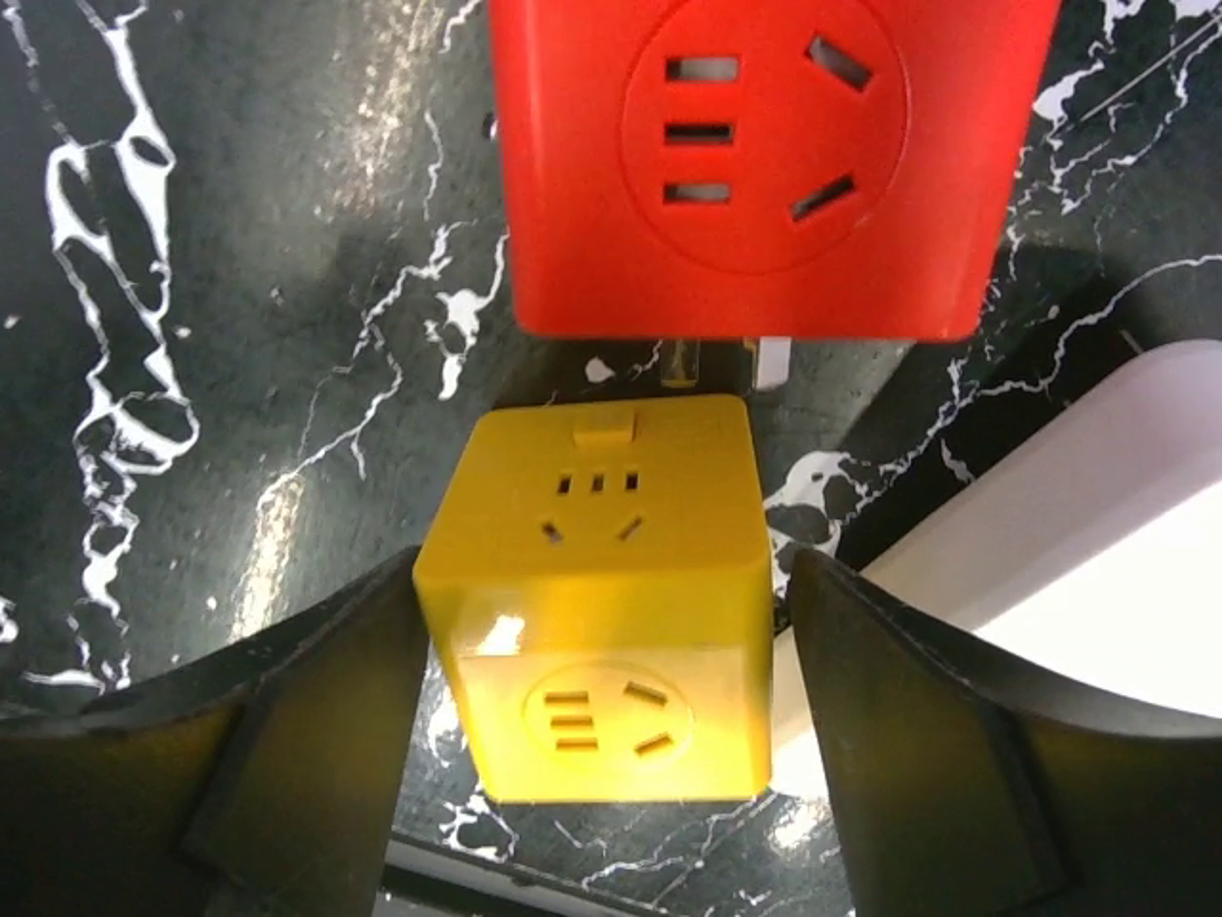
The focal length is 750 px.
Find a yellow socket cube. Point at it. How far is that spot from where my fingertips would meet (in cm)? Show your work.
Where the fingertips would meet: pixel (609, 564), depth ≈ 14.9 cm
Yellow socket cube: pixel (596, 564), depth ≈ 11.9 cm
Ahead = object depth - fingertip depth = 11.9 - 14.9 = -3.0 cm
Right of the fingertips ≈ -0.2 cm
Down from the fingertips ≈ -0.4 cm
Distance = √(ahead² + right² + down²) = √((-3.0)² + (-0.2)² + (-0.4)²) = 3.0 cm
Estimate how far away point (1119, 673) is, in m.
0.145
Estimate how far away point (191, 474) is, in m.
0.185
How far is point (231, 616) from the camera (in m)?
0.211
